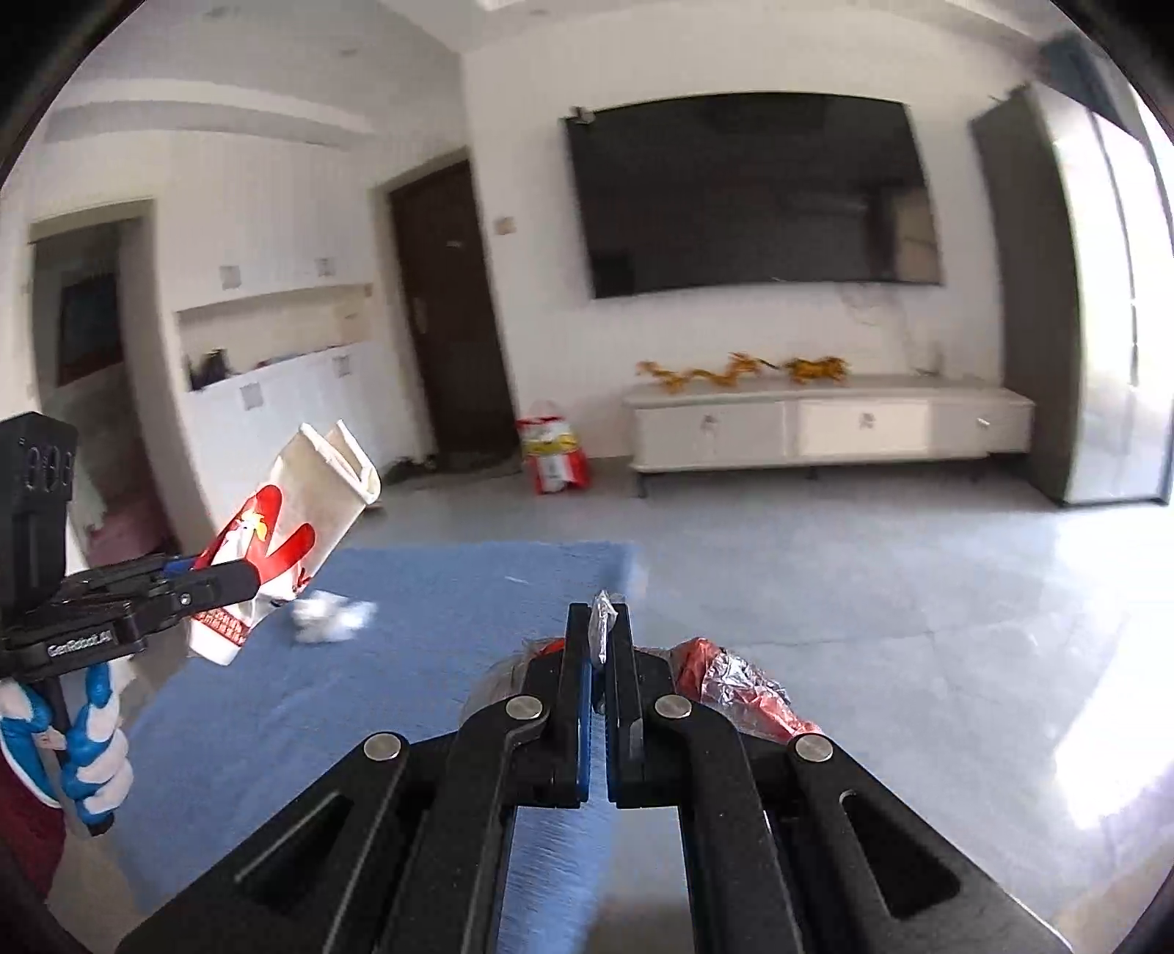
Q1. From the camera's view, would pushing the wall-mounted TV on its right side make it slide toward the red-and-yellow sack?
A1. yes

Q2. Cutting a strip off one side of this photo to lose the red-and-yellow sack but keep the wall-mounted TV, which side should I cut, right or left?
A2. left

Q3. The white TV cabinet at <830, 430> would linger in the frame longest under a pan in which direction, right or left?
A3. right

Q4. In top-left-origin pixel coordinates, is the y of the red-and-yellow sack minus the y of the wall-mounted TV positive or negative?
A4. positive

